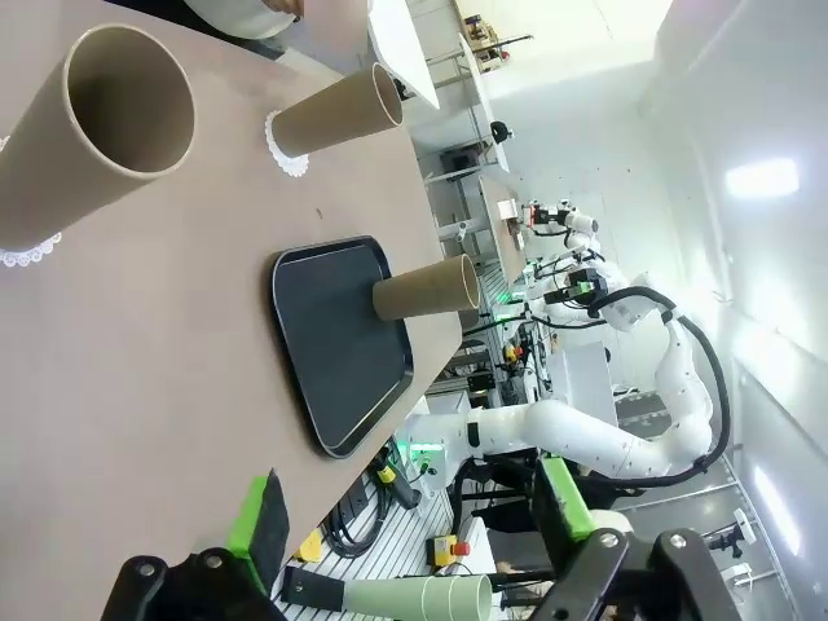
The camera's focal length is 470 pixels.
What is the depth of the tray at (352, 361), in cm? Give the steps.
Real span: about 26.0 cm
Opposite edges: (317, 246), (369, 430)
Apparent span = sqrt((369 - 317)^2 + (430 - 246)^2) = 191 px
Distance from the camera = focal length * real span / apparent span = 470 * 26.0 / 191 = 64.0 cm
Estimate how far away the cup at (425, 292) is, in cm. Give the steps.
Real span: about 7.0 cm
Opposite edges: (422, 268), (428, 313)
Apparent span = sqrt((428 - 422)^2 + (313 - 268)^2) = 45 px
Distance from the camera = focal length * real span / apparent span = 470 * 7.0 / 45 = 73.1 cm
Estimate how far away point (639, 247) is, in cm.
475.5
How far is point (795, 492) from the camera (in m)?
2.61
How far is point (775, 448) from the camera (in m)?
2.97
